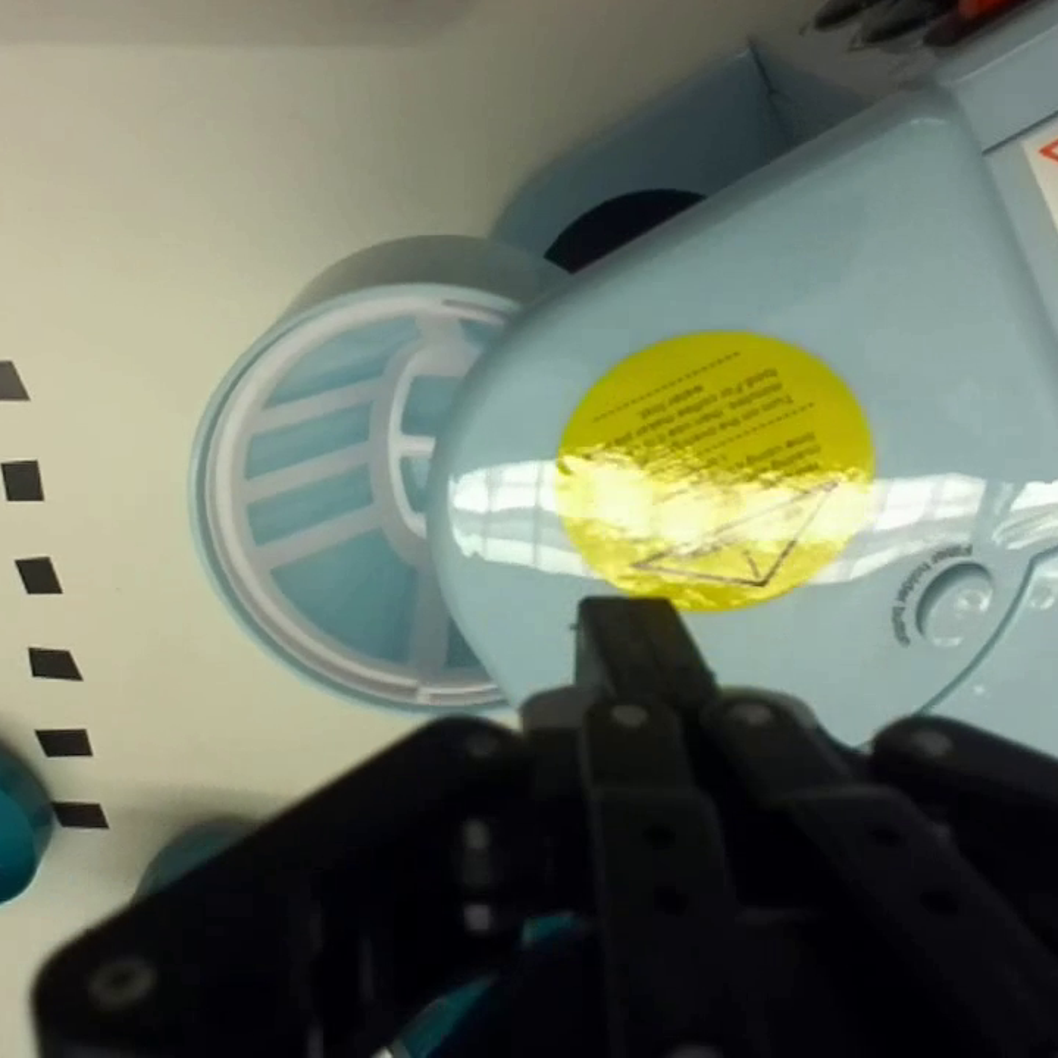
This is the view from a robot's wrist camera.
(1) Grasp planning: width of the yellow label near (720,468)? Tell me briefly.
Solution: The yellow label near (720,468) measures 6.4 cm across.
(2) distance camera the yellow label near (720,468)
Use a full sentence.
Solution: The yellow label near (720,468) has a depth from the camera of 22.3 cm.
(3) How far does the glossy cover near (945,428) lie from the point of view of this shot? Use a full sentence.
Solution: The distance from the camera to the glossy cover near (945,428) comes out to 21.4 cm.
